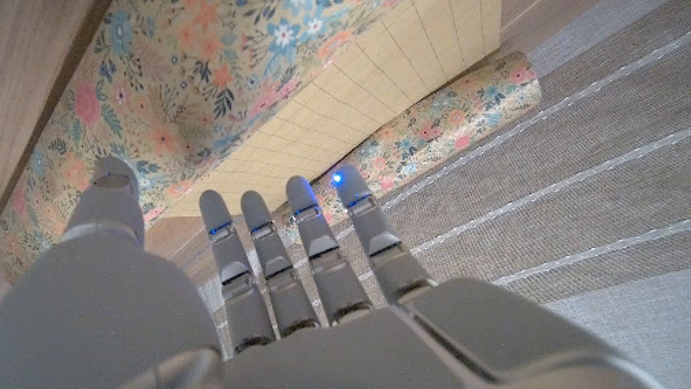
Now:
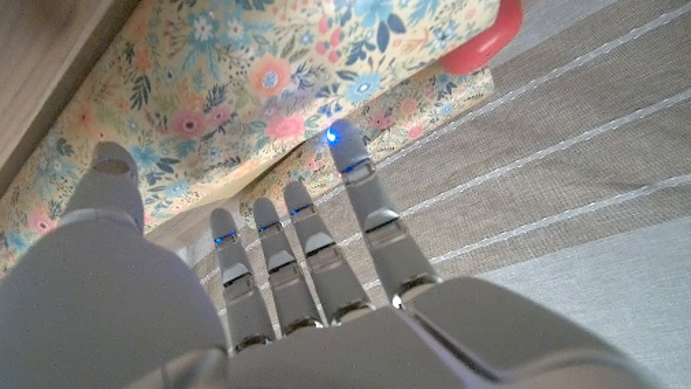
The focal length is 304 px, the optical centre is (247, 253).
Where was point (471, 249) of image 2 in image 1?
[622, 247]
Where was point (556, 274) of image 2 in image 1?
out of view
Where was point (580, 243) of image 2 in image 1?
out of view
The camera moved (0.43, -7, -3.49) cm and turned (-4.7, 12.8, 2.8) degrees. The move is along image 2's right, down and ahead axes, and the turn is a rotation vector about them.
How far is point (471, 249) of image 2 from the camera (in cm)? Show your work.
Match in image 1: (622, 247)
Lens distortion: small
Corrected for the turn = (622, 247) rotated by (4.7, -12.8, -2.8) degrees = (487, 212)
Shift in y = 212 - 249 = -37 px
Pixels from centre = 212 - 253 = -41 px
Depth = (focal length · move down - pixels from centre · move ahead) / shift = (304 · (-7) - (-41) · (-3.49)) / (-37) = (-2128 - 143.09) / (-37) = -2271.09 / (-37) = 61.4 cm
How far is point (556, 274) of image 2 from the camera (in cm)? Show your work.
Match in image 1: out of view, so can't triangulate
Estimated depth ≈ 55.7 cm
